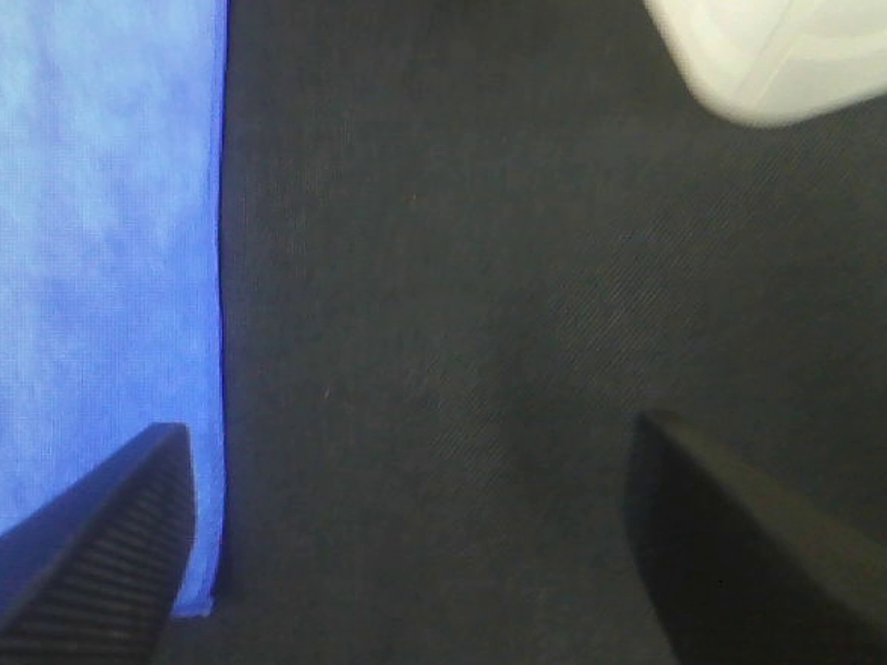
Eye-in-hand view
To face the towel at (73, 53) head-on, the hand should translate 6.1 inches to the left and 1.6 inches up.
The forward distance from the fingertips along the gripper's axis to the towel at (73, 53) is 11.3 inches.
